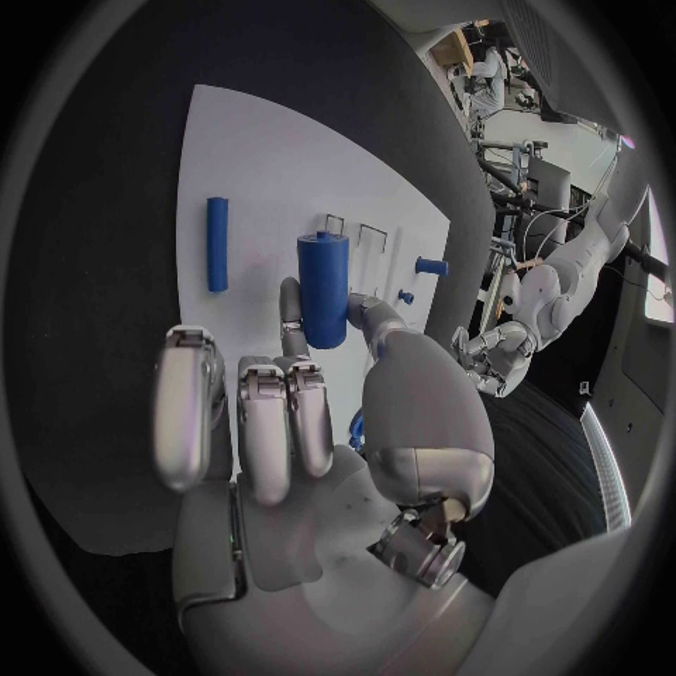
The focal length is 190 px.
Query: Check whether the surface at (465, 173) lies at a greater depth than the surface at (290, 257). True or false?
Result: true
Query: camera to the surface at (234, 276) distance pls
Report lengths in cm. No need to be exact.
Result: 13
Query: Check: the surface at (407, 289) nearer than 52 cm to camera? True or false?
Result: true
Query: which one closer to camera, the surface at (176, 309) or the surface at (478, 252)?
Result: surface at (176, 309)
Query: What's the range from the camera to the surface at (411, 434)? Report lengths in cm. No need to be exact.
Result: 5
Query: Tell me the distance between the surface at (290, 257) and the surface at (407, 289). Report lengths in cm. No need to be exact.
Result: 18
